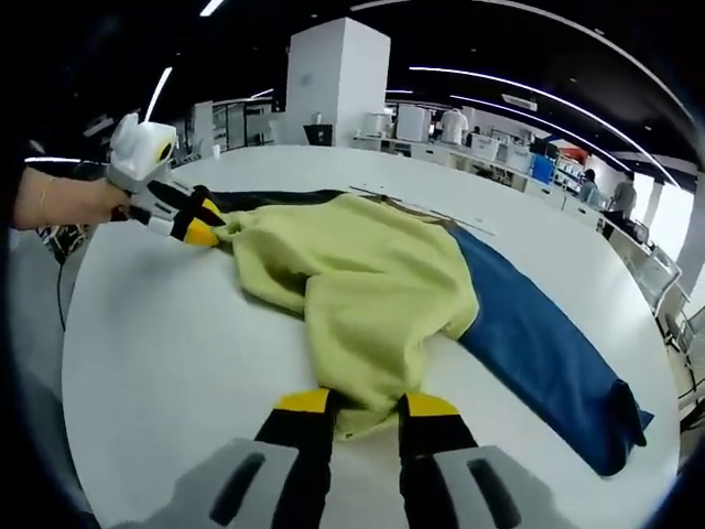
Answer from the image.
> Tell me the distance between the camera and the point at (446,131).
~341.3 centimeters.
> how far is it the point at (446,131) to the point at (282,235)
~451.7 centimeters.
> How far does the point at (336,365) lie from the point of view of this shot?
~11.3 centimeters.
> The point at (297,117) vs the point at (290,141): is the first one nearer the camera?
No.
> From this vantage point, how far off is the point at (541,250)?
~30.0 centimeters.
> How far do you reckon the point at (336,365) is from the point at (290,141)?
~208.4 centimeters.
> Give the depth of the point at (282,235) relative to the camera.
~18.4 centimeters.
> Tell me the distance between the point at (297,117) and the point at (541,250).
~322.8 centimeters.
